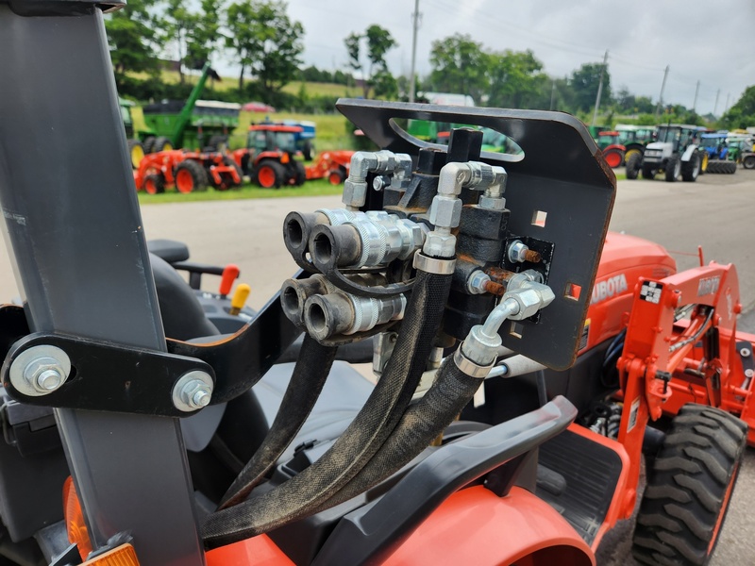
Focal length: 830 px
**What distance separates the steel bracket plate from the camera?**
Roughly 79.2 centimeters.

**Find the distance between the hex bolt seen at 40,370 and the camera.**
Roughly 65.8 centimeters.

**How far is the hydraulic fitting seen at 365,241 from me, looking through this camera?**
Roughly 72.3 centimeters.

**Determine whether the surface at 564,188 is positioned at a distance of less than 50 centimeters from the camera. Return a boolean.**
False

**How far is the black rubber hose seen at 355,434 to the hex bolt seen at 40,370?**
Roughly 29.3 centimeters.

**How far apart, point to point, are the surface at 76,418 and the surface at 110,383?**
Roughly 4.5 centimeters.

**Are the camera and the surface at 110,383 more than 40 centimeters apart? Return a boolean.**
True

